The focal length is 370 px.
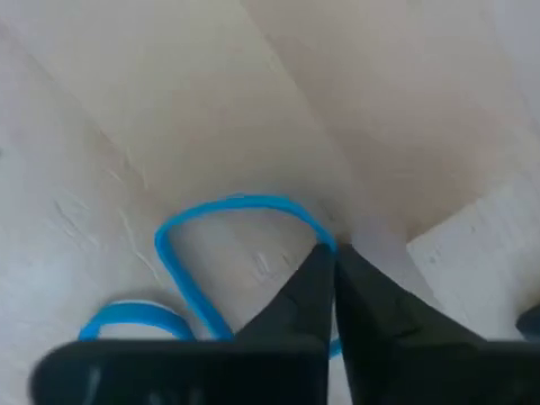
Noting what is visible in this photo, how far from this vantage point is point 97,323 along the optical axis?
0.105m

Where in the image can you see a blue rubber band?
[233,206]

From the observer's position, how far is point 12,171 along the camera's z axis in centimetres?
9.0

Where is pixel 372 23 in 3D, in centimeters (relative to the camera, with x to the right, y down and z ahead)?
(2.2, -3.8, 7.6)

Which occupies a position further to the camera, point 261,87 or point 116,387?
point 261,87

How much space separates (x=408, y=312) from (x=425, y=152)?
4.2 cm

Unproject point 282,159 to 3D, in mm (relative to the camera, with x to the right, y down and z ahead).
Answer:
(3, -10, 88)

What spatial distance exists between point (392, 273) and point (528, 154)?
46mm

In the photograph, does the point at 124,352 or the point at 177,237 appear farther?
the point at 177,237

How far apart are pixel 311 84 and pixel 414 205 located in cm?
4.0

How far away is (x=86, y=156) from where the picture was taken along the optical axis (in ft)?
0.291

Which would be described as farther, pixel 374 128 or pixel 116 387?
pixel 374 128

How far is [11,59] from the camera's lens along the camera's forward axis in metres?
0.080

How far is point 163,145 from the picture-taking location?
0.087 metres

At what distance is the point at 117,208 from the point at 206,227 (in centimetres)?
2.2

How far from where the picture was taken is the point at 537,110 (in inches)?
3.22

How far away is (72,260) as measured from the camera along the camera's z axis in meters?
0.100

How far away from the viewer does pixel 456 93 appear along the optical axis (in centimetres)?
8.1
